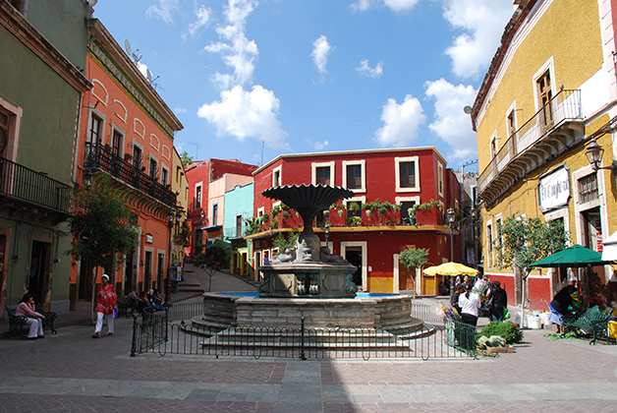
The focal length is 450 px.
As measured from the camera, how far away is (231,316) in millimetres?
10422

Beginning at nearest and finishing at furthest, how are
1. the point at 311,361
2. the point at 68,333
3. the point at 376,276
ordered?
1. the point at 311,361
2. the point at 68,333
3. the point at 376,276

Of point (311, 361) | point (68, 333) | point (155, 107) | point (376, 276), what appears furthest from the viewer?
point (376, 276)

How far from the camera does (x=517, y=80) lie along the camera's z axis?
1747 cm

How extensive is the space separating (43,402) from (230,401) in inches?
88.0

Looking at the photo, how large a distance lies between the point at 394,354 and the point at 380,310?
1.70m

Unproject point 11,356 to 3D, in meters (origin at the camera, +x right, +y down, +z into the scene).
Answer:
(-5.40, 2.72, 8.12)

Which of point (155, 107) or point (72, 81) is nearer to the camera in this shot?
point (72, 81)

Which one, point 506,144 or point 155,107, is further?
point 155,107

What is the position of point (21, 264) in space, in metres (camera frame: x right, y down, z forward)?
(-8.39, 1.68, 13.03)

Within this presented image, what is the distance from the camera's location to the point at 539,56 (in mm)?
15102

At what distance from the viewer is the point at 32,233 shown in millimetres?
13594

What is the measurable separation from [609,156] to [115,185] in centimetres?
1688

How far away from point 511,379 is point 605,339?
14.6ft

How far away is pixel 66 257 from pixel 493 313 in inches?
549

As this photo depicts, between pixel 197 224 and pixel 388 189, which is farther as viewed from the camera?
pixel 197 224

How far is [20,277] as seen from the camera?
1294cm

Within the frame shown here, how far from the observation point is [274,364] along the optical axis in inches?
294

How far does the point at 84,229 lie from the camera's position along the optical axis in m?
12.8

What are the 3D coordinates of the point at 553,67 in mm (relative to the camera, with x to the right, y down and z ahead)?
(7691, -4362, 14008)

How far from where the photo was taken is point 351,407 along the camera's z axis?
17.4 feet

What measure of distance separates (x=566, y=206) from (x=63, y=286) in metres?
16.4

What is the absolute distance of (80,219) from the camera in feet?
42.2
